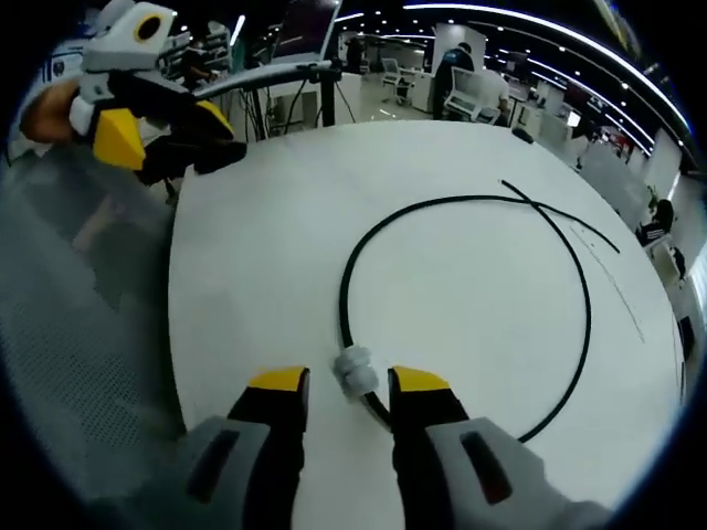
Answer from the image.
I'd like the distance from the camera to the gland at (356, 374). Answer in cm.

The depth is 13.3 centimeters.

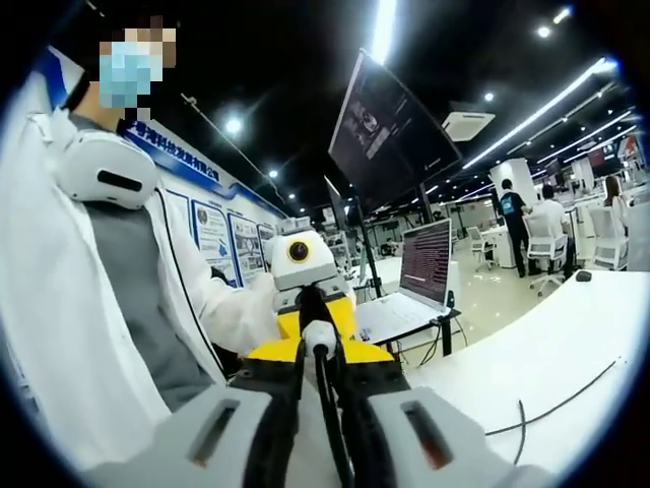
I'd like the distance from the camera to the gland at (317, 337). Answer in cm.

The depth is 11.4 centimeters.

